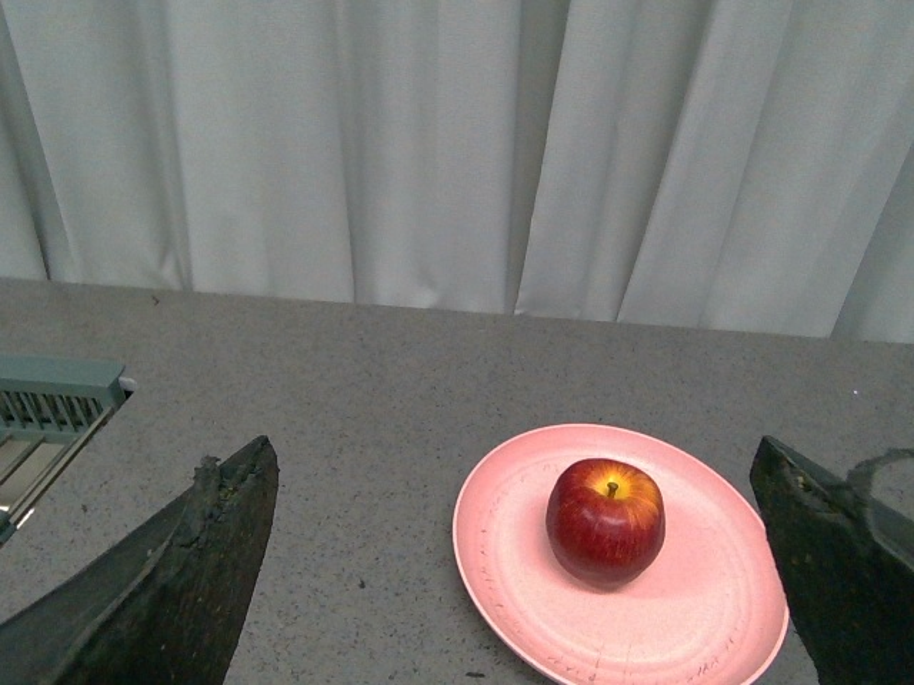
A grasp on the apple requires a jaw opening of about 3 inches.
